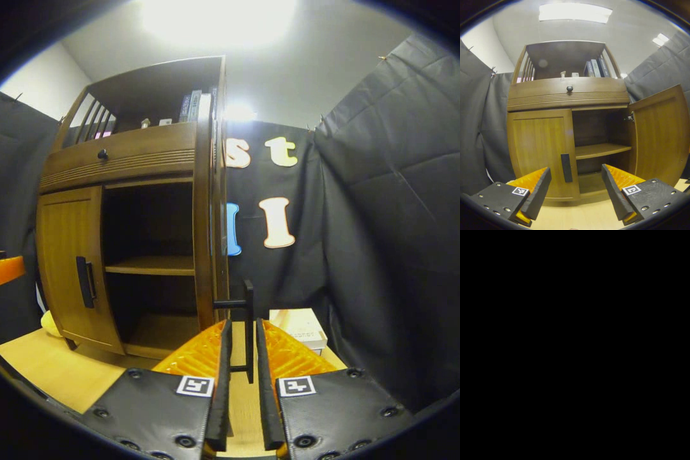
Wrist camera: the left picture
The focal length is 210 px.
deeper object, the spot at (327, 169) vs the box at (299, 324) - the spot at (327, 169)
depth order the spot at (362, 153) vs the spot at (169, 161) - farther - the spot at (362, 153)
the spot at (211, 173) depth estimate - 0.151m
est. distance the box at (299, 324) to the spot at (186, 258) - 0.472m
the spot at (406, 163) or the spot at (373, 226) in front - the spot at (406, 163)
